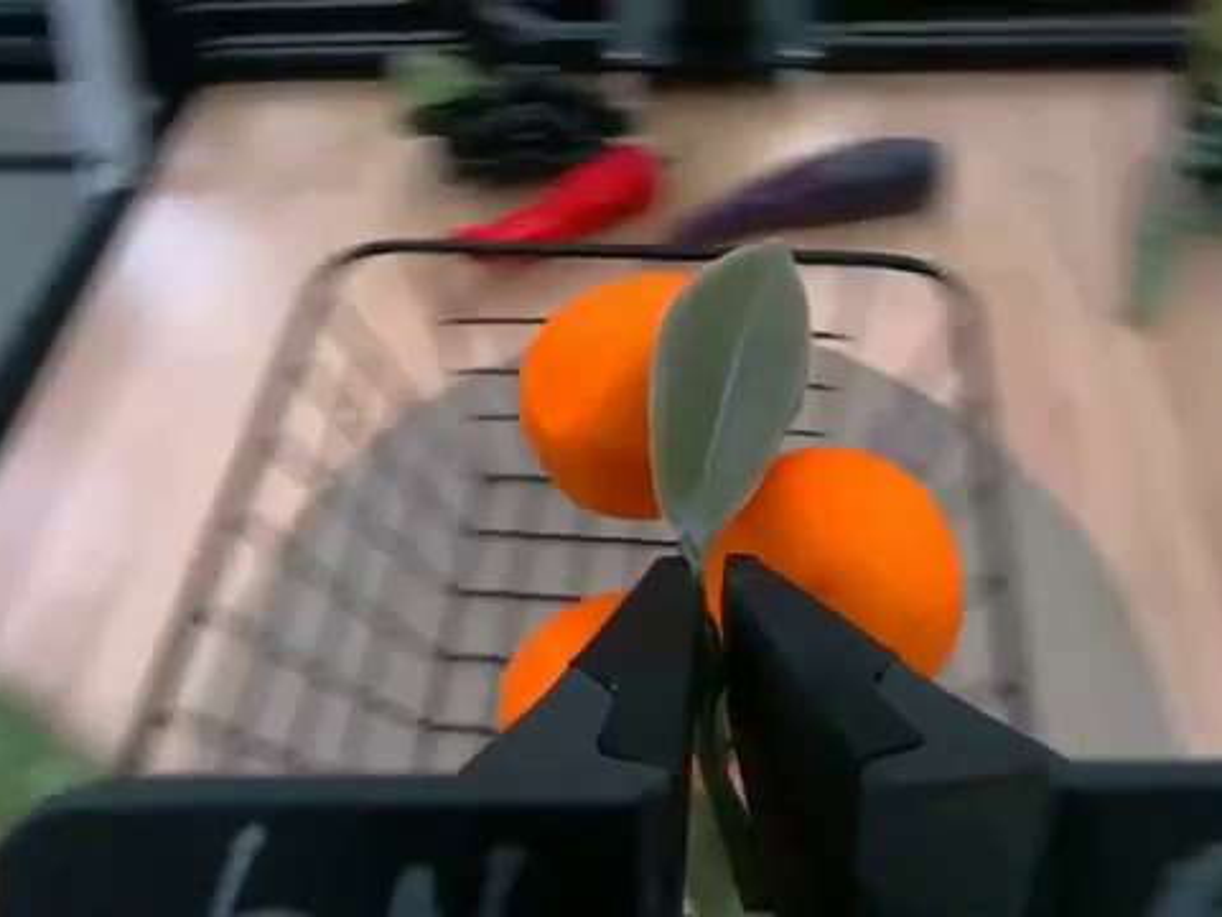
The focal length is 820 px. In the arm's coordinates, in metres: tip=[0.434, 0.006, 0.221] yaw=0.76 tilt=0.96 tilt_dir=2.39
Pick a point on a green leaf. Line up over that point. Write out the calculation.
Green leaf: pixel (729, 378)
Going straight down, the gripper lands at: (726, 861)
Offset right in the image ≈ 0.002 m
Offset up in the image ≈ 0.022 m
Image right, in the arm's axes = (cos(yaw), sin(yaw)) = (cos(0.76), sin(0.76)) = (0.725, 0.689)
Image up, in the arm's axes = (-sin(yaw), cos(yaw)) = (-0.689, 0.725)
Move = offset right * image right + offset up * image up = 0.002 * (0.725, 0.689) + 0.022 * (-0.689, 0.725) = (-0.014, 0.017) m
Goal = tip + move = (0.434, 0.006) + (-0.014, 0.017) = (0.420, 0.023) m
Distance to move = sqrt((-0.014)^2 + 0.017^2) = 0.022 m
Lined up before moving (within 0.02 m)? 0.022 >= 0.02, so no
